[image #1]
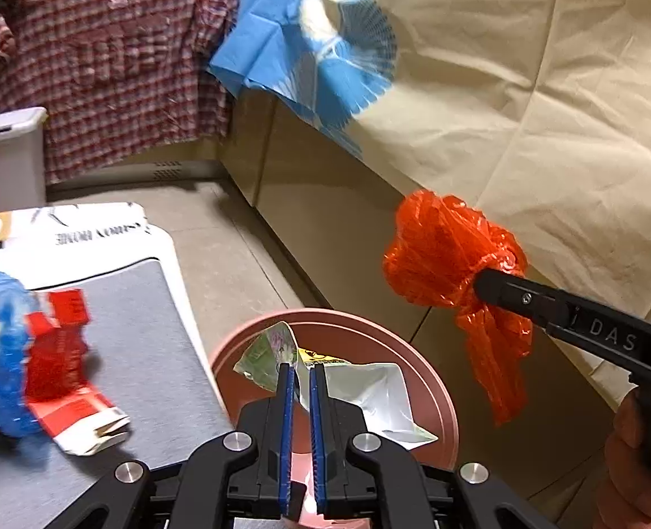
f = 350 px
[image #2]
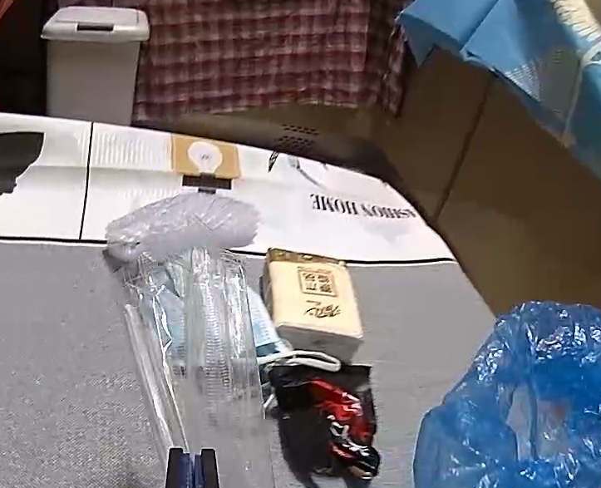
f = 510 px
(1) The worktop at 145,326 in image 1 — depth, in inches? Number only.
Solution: 10.0
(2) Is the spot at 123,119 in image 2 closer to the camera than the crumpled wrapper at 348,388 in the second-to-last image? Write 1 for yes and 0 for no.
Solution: 0
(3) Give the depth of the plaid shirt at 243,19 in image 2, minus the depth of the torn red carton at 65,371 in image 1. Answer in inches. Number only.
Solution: 35.1
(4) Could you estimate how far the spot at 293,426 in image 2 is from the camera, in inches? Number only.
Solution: 9.3
